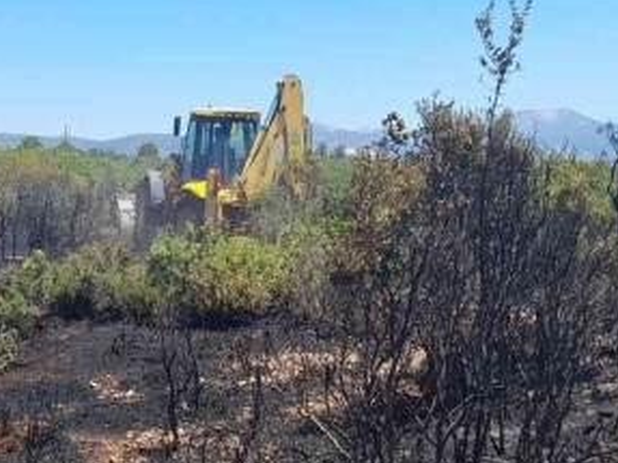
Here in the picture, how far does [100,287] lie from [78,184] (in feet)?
38.1

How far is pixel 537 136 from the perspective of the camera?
9497 millimetres

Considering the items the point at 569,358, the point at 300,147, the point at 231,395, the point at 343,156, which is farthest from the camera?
the point at 343,156

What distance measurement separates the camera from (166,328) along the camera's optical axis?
911cm

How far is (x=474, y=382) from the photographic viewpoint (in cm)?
453

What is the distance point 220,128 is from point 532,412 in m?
13.7

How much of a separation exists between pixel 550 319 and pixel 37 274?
7.86 metres

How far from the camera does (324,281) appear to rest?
9.31 m

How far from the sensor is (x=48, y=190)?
61.7ft

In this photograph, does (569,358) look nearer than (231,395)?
Yes

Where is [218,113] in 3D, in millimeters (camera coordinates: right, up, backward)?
(-1786, 2331, -16963)

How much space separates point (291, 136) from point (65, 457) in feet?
33.8

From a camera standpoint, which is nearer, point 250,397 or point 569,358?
point 569,358

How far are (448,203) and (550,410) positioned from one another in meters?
3.03

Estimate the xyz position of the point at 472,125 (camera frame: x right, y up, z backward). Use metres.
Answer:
(2.07, 1.34, -11.12)

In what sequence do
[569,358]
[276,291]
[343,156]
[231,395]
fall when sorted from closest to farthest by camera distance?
[569,358] < [231,395] < [276,291] < [343,156]

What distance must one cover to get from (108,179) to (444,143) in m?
16.3

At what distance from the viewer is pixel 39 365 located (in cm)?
870

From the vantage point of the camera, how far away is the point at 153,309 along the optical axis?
1021 centimetres

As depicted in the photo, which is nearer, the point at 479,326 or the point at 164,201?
the point at 479,326

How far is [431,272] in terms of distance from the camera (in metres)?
4.67

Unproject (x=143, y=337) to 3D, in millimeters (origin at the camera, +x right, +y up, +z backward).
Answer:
(-1847, -1170, -9634)

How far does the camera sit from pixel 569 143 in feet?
33.7
